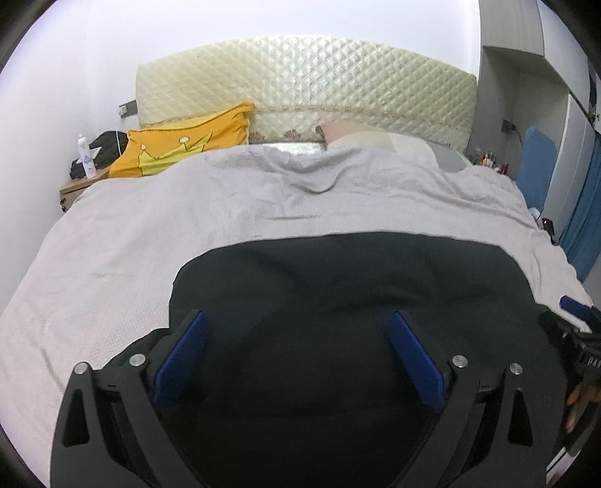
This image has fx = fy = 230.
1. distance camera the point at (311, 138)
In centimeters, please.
92.9 centimeters
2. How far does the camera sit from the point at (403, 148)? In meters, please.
0.683 meters
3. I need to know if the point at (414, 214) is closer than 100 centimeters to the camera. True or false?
True
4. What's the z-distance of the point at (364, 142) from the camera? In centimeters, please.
68.7 centimeters
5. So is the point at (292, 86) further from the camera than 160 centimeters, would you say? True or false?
False
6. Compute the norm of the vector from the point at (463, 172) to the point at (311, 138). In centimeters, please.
63.5 centimeters
